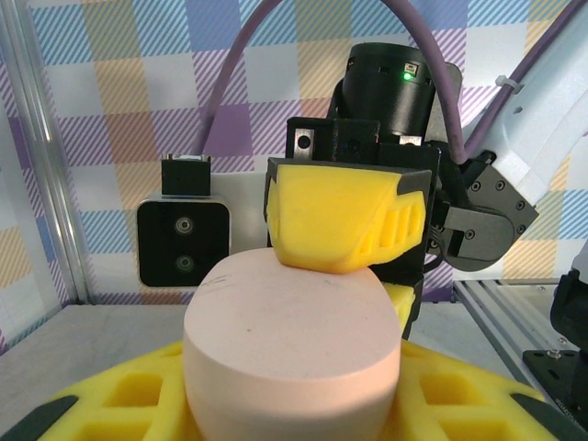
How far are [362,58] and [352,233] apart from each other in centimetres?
16.7

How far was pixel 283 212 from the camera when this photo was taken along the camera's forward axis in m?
0.09

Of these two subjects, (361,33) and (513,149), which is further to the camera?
(361,33)

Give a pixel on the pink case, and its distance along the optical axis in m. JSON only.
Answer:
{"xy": [291, 348], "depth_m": 0.054}

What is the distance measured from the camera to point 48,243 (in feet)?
2.21

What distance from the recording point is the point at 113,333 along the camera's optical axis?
0.57 meters

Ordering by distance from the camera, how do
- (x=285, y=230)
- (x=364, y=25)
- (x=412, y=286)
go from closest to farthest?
(x=285, y=230) → (x=412, y=286) → (x=364, y=25)

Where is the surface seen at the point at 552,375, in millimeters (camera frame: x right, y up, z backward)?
(309, -180, -418)

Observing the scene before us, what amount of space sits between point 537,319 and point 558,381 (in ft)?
0.47

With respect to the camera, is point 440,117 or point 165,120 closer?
point 440,117

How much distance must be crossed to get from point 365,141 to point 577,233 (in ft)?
2.20

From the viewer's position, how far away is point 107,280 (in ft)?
2.43

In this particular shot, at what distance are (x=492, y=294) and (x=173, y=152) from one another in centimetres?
61.2

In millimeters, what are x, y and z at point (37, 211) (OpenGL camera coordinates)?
(-461, 18, -655)

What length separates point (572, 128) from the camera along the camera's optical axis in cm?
23.6

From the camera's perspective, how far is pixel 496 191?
0.23 m

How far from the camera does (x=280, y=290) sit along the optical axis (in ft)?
0.23

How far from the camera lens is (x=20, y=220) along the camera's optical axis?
617 mm
